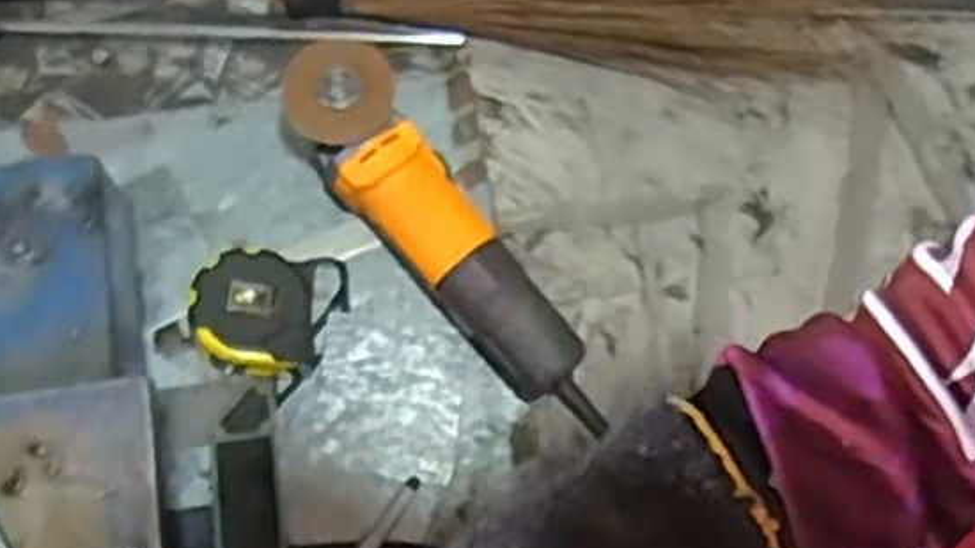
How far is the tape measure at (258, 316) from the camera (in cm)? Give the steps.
Opposite edges: (188, 308), (349, 308)
Real size ≈ 11.0 cm
Size in the image = 349 - 188 = 161 px
Focal length ≈ 1170 px
Distance = focal length · real size / size in the image = 1170 · 11.0 / 161 = 79.9 cm
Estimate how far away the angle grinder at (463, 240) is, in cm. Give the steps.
Opposite edges: (318, 42), (592, 436)
Real size ≈ 33.2 cm
Size in the image = √((592 - 318)² + (436 - 42)²) = 480 px
Distance = focal length · real size / size in the image = 1170 · 33.2 / 480 = 80.9 cm
